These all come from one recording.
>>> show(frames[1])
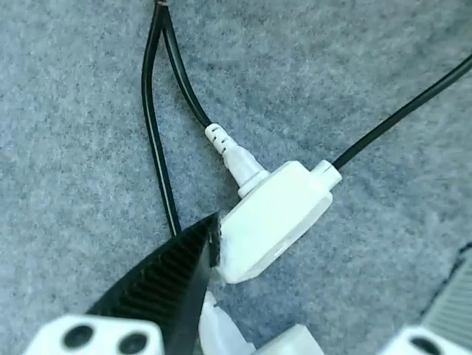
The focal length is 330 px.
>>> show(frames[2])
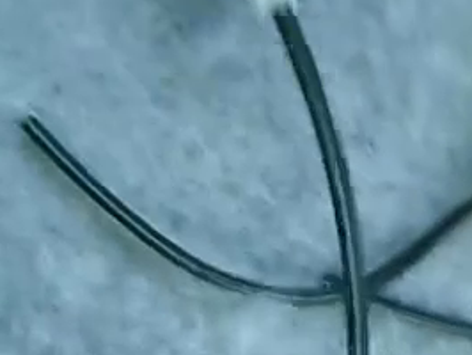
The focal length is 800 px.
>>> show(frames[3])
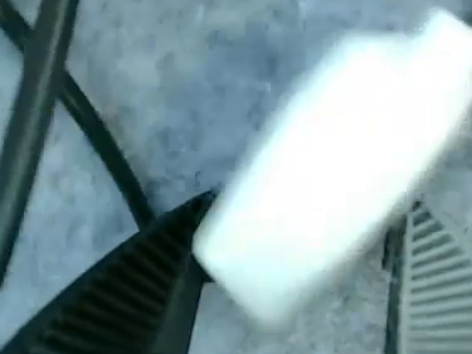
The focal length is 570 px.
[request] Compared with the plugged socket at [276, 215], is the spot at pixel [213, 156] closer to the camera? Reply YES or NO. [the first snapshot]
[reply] NO
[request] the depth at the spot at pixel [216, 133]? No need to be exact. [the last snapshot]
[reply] about 115mm
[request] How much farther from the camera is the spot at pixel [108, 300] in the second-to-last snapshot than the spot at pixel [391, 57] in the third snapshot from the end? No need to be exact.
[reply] 37mm
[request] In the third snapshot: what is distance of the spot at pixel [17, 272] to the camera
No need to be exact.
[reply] about 134mm
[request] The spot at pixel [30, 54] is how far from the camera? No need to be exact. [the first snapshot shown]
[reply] about 202mm
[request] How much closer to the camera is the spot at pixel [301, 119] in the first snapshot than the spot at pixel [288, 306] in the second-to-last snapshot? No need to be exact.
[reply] 32mm
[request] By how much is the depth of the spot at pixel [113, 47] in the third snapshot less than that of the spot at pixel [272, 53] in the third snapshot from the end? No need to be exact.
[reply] 65mm
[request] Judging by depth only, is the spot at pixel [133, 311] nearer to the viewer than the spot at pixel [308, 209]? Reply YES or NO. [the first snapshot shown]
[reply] YES
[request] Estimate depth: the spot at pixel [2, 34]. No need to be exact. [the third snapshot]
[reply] about 106mm
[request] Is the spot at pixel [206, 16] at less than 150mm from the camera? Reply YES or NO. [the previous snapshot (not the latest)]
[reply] NO
